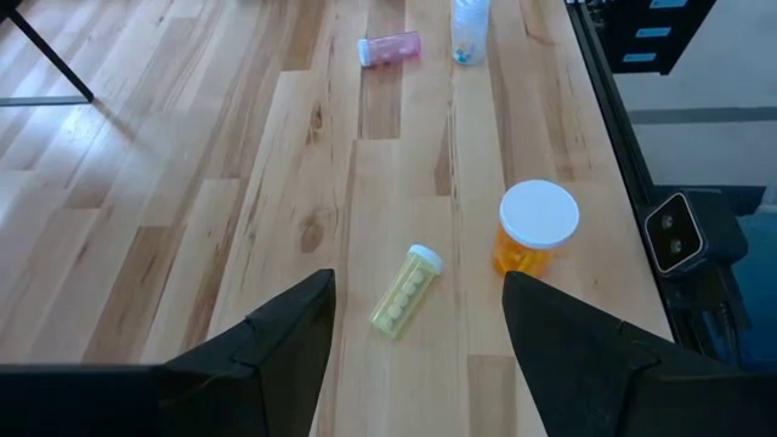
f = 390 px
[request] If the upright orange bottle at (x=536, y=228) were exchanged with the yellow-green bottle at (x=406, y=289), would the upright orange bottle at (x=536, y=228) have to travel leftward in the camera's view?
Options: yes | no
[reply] yes
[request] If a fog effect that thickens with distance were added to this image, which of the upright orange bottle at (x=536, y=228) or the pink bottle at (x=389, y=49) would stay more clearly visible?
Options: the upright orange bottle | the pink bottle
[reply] the upright orange bottle
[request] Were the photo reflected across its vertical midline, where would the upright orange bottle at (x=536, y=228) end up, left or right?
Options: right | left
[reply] left
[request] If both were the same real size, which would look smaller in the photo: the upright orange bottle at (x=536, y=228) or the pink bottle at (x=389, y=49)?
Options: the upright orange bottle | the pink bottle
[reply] the pink bottle
